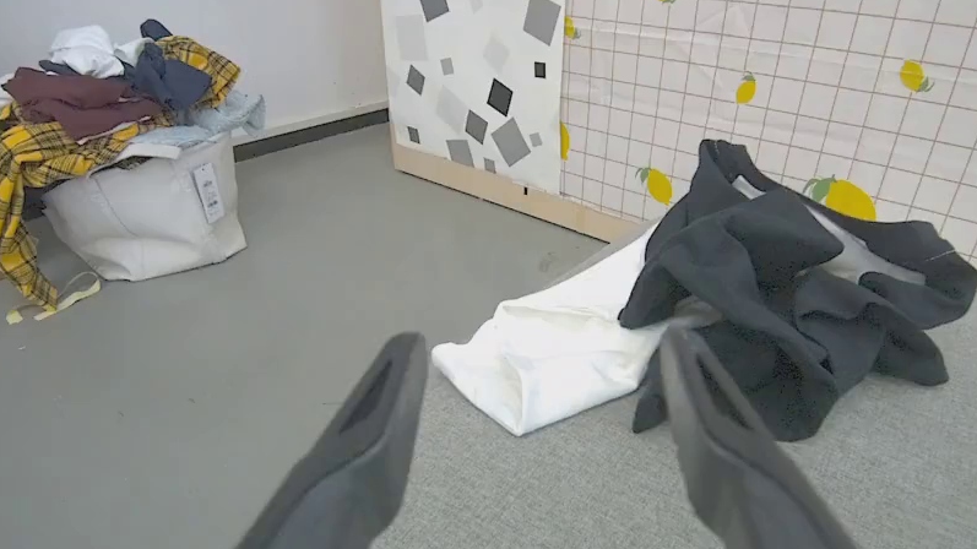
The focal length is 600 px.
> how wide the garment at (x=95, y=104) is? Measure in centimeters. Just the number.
10.5
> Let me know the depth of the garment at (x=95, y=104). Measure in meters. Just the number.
0.998
